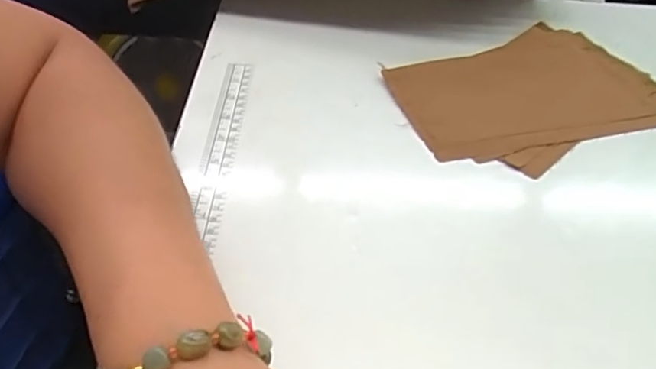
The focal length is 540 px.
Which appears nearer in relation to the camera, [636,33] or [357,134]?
[357,134]

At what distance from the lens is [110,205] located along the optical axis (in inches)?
9.41

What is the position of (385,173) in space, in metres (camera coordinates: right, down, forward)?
(0.043, -0.008, 0.413)

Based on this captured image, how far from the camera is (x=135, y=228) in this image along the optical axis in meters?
0.236

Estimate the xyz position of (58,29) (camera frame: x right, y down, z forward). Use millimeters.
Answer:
(-154, -89, 301)

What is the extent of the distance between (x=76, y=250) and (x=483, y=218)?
28.8 cm

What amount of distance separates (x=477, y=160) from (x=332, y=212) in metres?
0.121

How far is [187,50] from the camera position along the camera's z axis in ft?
2.613

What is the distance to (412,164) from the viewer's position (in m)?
0.400

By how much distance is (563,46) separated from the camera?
0.505 m

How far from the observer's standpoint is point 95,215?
9.31 inches

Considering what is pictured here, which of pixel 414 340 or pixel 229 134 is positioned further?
pixel 414 340

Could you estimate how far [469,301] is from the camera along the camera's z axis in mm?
443

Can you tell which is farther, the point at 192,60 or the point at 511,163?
the point at 192,60

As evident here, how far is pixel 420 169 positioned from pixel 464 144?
36 mm

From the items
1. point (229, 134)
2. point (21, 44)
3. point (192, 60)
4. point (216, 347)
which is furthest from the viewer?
point (192, 60)

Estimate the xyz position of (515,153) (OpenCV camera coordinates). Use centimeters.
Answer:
(13.5, -2.2, 39.8)

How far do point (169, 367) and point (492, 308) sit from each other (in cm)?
31.6

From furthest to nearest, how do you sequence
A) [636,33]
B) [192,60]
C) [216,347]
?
[192,60]
[636,33]
[216,347]

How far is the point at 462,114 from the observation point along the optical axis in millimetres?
407

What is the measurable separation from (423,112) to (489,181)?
71 millimetres

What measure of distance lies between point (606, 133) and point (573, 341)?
16.4 cm

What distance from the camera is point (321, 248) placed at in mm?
458
